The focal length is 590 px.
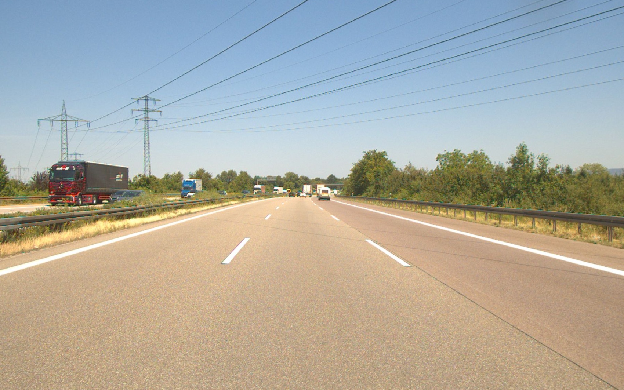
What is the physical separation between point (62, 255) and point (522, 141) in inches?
1214

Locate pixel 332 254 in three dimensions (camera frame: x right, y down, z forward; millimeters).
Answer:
(477, 1363, 14301)

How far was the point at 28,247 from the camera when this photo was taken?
15.1m

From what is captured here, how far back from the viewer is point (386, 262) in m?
12.7

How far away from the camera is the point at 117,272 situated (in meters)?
10.9

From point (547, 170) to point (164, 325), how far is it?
3108cm

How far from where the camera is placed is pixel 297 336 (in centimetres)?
623

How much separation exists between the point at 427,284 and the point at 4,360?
256 inches

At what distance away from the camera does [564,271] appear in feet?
37.5

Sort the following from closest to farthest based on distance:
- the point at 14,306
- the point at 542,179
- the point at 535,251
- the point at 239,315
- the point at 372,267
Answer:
the point at 239,315, the point at 14,306, the point at 372,267, the point at 535,251, the point at 542,179

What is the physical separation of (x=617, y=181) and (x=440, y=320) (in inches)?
986

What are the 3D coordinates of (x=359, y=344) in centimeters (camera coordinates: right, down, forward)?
(48, 143, 597)

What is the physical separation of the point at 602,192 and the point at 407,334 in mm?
25640

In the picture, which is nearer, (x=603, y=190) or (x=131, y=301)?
(x=131, y=301)

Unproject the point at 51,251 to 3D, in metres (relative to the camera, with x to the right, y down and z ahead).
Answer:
(-6.49, 1.34, 14.73)

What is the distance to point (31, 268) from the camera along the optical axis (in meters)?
11.4

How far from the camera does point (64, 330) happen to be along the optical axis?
21.2ft

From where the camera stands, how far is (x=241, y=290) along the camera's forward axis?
899 cm

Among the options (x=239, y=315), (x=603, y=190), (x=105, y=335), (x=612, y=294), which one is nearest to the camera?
(x=105, y=335)

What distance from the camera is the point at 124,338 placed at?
6.08 metres

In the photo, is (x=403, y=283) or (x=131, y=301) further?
(x=403, y=283)

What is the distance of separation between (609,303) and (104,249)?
11602 millimetres

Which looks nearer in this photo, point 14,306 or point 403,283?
point 14,306
